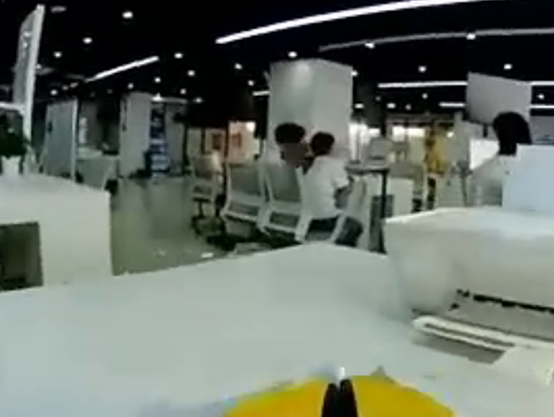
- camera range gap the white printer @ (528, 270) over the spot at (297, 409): 428 mm
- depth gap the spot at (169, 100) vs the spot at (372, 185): 1521 mm
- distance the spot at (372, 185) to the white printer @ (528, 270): 3287 mm
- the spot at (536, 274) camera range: 514 mm
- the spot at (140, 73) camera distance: 5192 mm
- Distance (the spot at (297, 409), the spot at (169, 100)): 5541 mm
